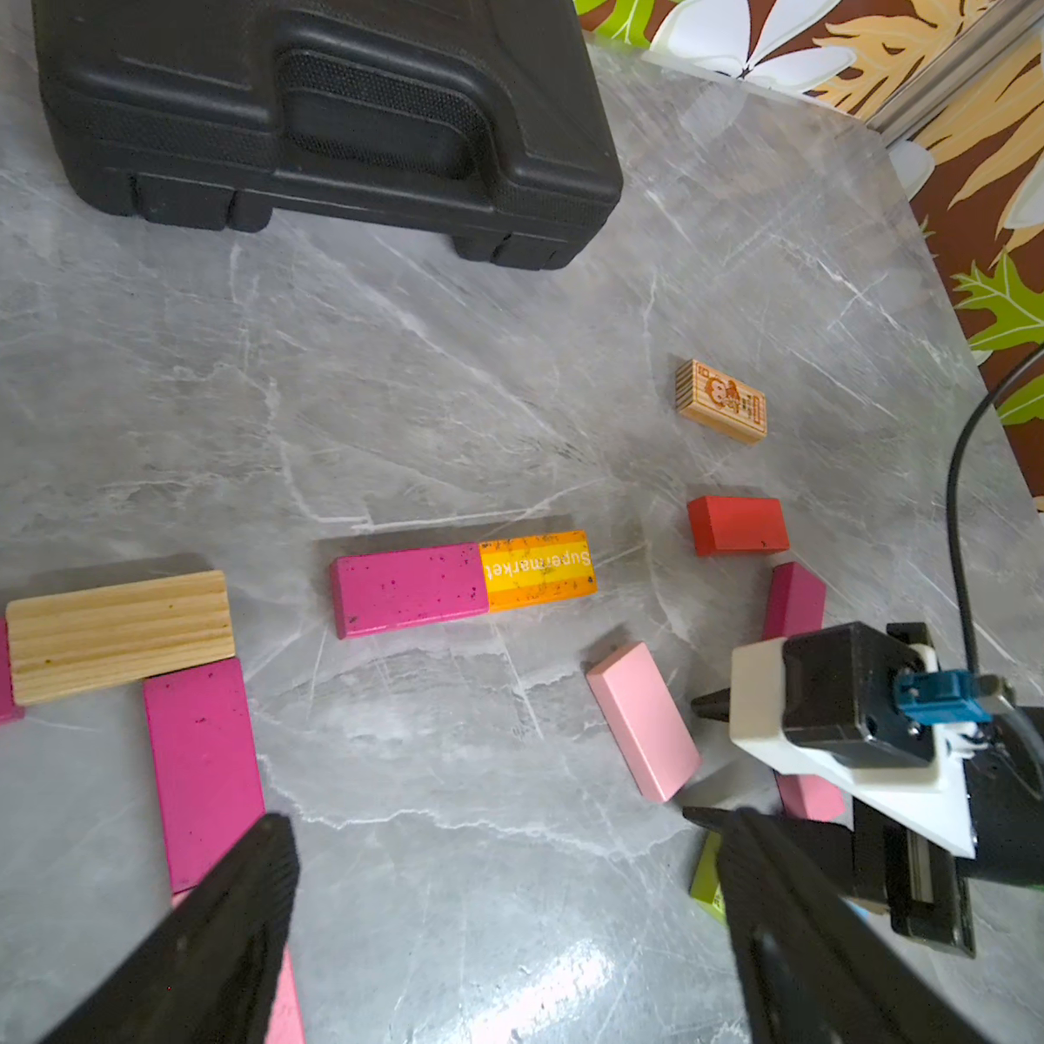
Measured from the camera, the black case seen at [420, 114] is 25.7cm away.
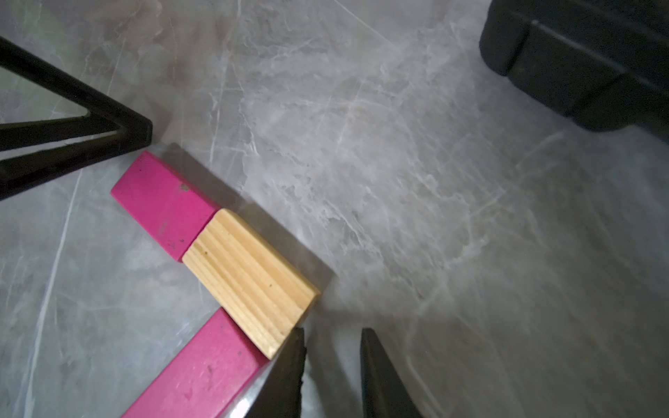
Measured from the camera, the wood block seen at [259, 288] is 9.9cm away.
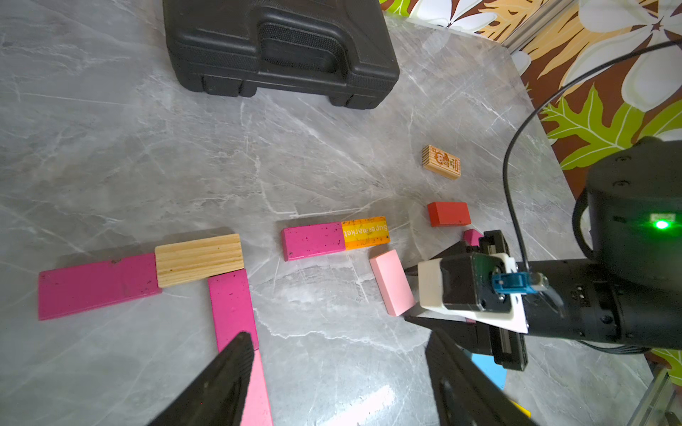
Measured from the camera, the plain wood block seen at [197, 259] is 18.8cm away.
